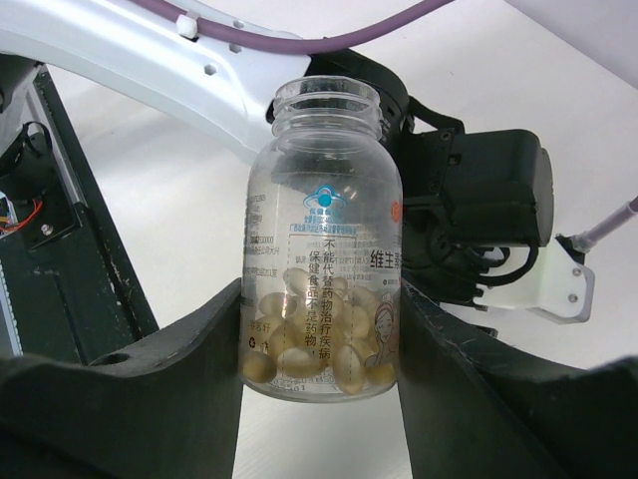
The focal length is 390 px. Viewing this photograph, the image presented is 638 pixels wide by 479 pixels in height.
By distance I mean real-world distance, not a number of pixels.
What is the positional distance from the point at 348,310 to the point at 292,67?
0.145 meters

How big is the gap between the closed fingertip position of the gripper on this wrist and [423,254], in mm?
150

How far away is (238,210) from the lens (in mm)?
507

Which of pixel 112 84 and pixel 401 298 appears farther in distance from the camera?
pixel 112 84

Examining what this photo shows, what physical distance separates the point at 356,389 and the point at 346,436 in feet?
1.036

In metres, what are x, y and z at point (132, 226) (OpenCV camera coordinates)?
(-0.253, -0.021, 0.513)

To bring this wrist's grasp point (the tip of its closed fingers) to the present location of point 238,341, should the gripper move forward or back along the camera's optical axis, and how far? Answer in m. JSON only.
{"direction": "back", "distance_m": 0.033}

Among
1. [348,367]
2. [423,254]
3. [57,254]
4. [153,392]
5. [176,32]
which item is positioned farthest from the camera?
[57,254]

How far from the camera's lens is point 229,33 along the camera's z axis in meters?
0.188

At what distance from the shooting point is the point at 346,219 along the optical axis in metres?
0.107

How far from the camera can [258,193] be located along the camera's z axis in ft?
0.379

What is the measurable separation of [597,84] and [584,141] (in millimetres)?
104

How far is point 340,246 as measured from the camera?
0.106 metres

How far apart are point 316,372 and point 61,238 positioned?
1.757 ft

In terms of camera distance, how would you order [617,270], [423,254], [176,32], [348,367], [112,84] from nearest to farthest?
[348,367], [176,32], [112,84], [423,254], [617,270]

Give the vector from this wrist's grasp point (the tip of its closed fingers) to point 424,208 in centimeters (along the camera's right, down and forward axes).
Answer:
(6.0, -3.7, 7.7)

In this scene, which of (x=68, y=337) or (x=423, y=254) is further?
(x=68, y=337)

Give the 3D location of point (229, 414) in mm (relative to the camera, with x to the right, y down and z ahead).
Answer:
(-27, 49, 110)

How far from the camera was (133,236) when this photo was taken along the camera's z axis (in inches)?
19.96

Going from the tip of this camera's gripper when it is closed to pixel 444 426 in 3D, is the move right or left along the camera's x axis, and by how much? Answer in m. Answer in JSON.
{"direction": "right", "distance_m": 0.027}

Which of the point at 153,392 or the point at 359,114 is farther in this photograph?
the point at 359,114

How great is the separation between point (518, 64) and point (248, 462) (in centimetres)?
62.7

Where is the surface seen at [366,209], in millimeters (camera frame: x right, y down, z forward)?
(12, -9, 110)

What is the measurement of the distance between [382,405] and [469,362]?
0.350m

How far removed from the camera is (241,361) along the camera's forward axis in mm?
111

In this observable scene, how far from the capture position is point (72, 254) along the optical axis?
0.497m

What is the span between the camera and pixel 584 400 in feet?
0.139
